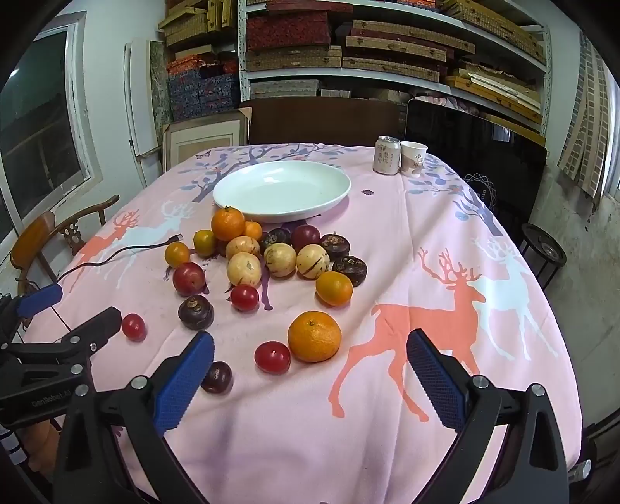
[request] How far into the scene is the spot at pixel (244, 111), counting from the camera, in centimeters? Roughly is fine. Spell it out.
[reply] One hundred eleven centimetres.
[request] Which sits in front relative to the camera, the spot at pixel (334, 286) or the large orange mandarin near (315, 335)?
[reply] The large orange mandarin near (315, 335).
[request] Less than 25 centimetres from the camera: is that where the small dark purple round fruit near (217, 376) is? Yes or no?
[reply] Yes.
